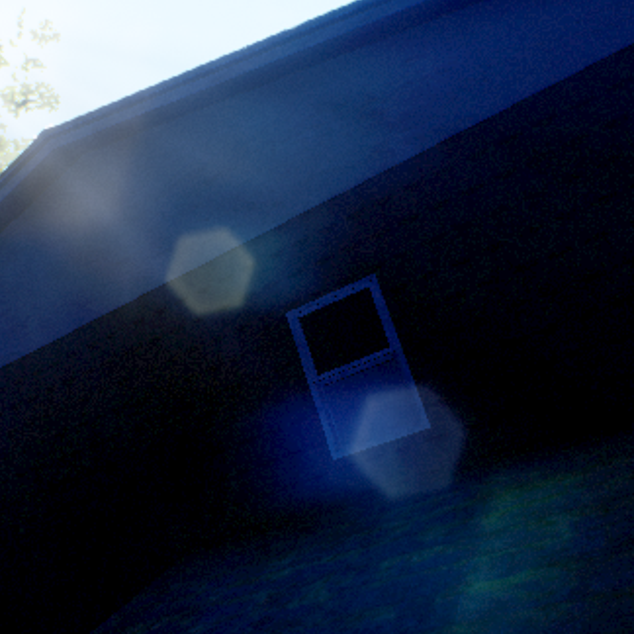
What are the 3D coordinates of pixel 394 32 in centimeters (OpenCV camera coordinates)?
(76, -284, 642)

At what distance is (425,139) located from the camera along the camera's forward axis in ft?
20.4

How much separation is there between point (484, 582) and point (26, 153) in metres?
6.94

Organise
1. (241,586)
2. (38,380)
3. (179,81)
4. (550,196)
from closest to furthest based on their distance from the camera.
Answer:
1. (241,586)
2. (550,196)
3. (179,81)
4. (38,380)

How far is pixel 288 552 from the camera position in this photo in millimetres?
5357

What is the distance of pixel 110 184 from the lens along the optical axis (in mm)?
7735

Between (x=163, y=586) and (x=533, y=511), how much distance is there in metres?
3.65

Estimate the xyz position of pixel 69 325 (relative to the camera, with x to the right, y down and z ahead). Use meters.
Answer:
(-3.12, 0.12, 7.75)

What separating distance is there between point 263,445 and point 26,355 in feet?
11.9

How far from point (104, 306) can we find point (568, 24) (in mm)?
5717

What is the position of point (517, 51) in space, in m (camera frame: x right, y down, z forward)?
(1.84, -2.44, 5.97)

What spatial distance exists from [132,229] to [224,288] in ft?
5.02

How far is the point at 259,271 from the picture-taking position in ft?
22.2

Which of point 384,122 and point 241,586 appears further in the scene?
point 384,122

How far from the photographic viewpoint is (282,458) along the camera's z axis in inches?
253

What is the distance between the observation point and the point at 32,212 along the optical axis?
8.22 metres

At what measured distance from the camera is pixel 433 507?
5.03 metres

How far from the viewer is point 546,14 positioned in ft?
19.4

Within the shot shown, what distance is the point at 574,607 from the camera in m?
2.79

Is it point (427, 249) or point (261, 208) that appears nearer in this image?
point (427, 249)

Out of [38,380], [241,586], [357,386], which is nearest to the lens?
[241,586]

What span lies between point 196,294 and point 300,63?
8.88ft

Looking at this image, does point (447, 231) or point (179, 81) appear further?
point (179, 81)
